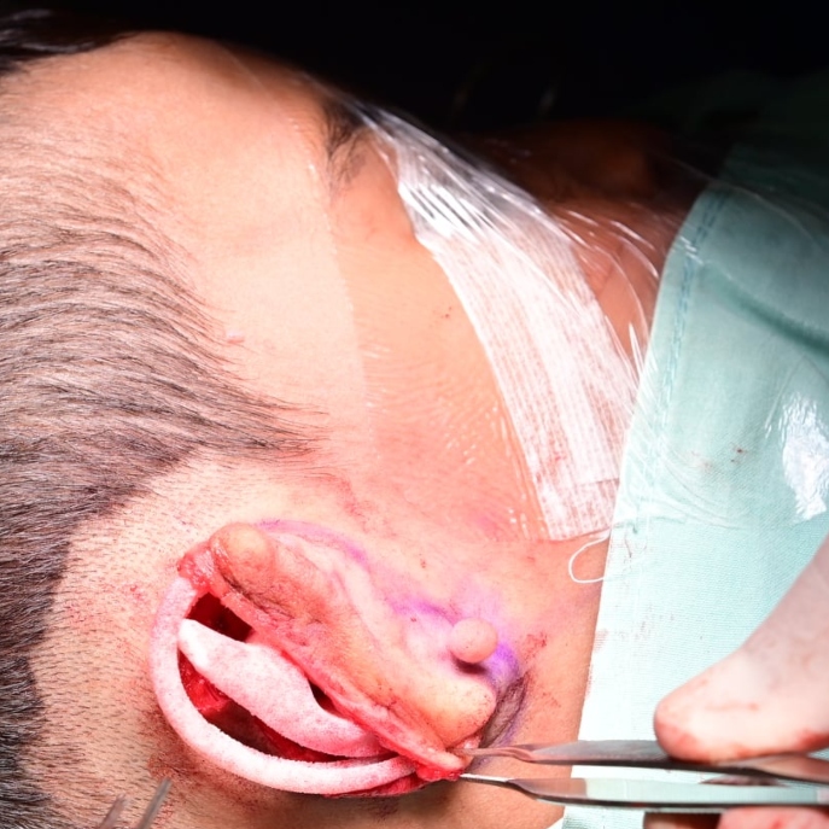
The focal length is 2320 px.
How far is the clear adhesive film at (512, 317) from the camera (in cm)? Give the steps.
Edges: (385, 112), (577, 538)
Real size ≈ 8.3 cm
Size in pixels = √((577 − 385)² + (538 − 112)²) = 467 px
Distance from the camera = focal length × real size ÷ size in pixels = 2320 × 8.3 ÷ 467 = 41.2 cm
